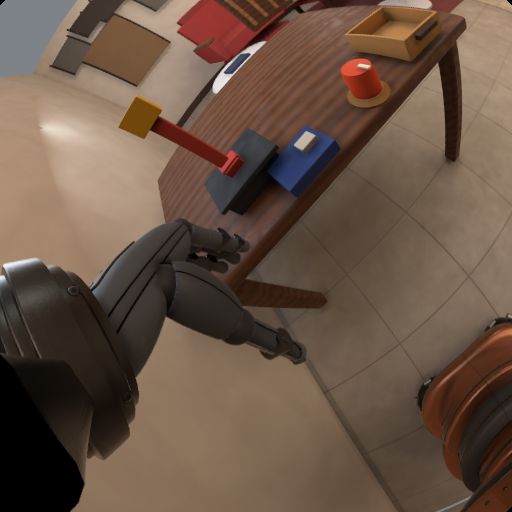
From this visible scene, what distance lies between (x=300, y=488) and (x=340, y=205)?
53.59 inches

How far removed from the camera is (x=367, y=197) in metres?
1.04

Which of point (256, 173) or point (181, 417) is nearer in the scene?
point (256, 173)

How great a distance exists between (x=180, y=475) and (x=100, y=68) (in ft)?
15.37

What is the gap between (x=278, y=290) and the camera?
77.8 cm

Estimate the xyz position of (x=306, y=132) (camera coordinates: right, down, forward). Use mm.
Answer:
(95, -233, 354)

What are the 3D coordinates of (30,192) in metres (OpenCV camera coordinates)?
(-1.016, -0.286, 0.557)

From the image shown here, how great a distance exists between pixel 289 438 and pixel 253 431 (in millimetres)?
176

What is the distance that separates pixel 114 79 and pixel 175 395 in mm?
4490

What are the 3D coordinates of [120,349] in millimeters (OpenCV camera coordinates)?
(-35, 24, 45)

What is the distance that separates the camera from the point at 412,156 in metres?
0.88

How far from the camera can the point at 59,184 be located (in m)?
0.73

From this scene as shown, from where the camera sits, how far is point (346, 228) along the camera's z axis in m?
1.09

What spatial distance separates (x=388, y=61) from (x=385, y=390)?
122.7 centimetres

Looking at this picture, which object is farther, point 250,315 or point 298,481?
point 298,481

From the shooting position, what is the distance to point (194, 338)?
2.468ft

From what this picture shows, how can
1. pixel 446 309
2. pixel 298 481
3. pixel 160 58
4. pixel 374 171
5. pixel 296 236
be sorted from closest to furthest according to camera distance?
pixel 298 481 < pixel 446 309 < pixel 374 171 < pixel 296 236 < pixel 160 58

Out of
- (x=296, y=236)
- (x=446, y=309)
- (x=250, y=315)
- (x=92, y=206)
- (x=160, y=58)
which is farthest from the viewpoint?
(x=160, y=58)

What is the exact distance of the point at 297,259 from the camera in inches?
49.89

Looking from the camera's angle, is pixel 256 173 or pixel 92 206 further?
pixel 92 206

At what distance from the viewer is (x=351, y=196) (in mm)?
1105

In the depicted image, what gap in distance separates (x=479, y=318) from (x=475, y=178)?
67.1 centimetres

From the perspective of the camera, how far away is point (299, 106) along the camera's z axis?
1.455 ft
